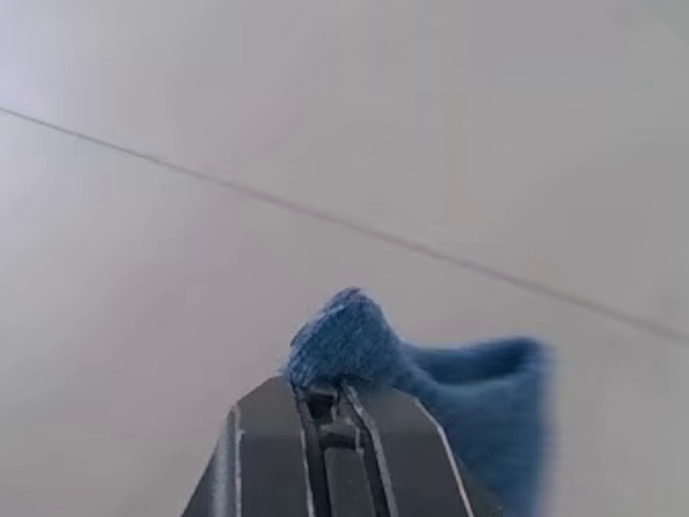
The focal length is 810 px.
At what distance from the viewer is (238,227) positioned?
34.5 cm

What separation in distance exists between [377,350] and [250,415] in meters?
0.03

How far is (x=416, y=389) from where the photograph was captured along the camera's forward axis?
11.6 centimetres

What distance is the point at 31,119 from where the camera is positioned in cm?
42.7

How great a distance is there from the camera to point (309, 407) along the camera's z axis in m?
0.09

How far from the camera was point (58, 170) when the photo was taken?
1.286 ft

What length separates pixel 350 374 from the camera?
9.6cm

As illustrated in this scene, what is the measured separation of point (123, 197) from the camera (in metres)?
0.37

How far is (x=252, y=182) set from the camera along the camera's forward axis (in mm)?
364

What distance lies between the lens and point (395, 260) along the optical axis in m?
0.32

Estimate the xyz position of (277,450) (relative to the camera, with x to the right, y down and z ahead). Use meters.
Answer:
(-0.006, 0.017, 0.071)

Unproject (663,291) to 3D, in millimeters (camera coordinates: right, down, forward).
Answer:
(108, 12, 293)

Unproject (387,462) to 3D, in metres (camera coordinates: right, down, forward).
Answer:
(0.004, 0.018, 0.071)
